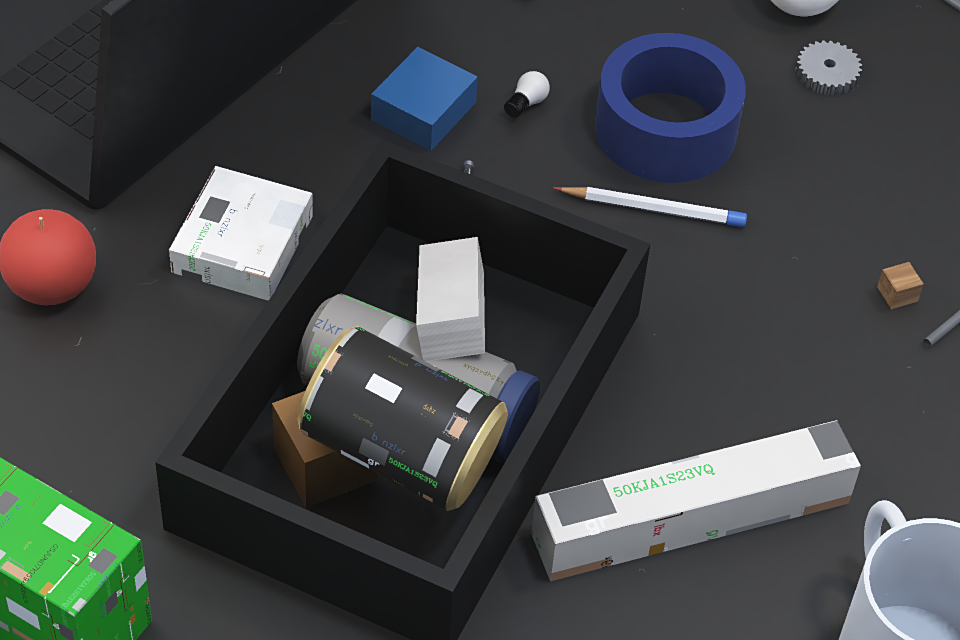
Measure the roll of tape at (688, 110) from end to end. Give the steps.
Physical size ≈ 10.2 cm
Edges: (599, 93), (739, 121)
Size in the image = √((739 - 599)² + (121 - 93)²) = 143 px
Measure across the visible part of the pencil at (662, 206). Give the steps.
Physical size ≈ 13.9 cm
Edges: (553, 188), (745, 220)
Size in the image = √((745 - 553)² + (220 - 188)²) = 195 px
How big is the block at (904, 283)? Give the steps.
Physical size ≈ 2.9 cm
Edges: (880, 291), (920, 279)
Size in the image = √((920 - 880)² + (291 - 279)²) = 42 px
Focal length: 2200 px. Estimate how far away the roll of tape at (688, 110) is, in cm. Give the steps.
Distance from the camera = focal length × physical size / size in the image = 2200 × 10.2 / 143 = 156.9 cm
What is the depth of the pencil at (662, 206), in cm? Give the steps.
Distance from the camera = focal length × physical size / size in the image = 2200 × 13.9 / 195 = 156.8 cm
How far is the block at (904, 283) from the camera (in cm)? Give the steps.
Distance from the camera = focal length × physical size / size in the image = 2200 × 2.9 / 42 = 151.9 cm
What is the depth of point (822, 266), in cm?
155.1
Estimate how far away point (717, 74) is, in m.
1.60
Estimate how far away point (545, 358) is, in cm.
148.6
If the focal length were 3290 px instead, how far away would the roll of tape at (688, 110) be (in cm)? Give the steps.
Distance from the camera = focal length × physical size / size in the image = 3290 × 10.2 / 143 = 234.7 cm
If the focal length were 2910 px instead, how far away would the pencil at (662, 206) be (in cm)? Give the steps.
Distance from the camera = focal length × physical size / size in the image = 2910 × 13.9 / 195 = 207.4 cm
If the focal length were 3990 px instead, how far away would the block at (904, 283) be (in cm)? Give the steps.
Distance from the camera = focal length × physical size / size in the image = 3990 × 2.9 / 42 = 275.5 cm
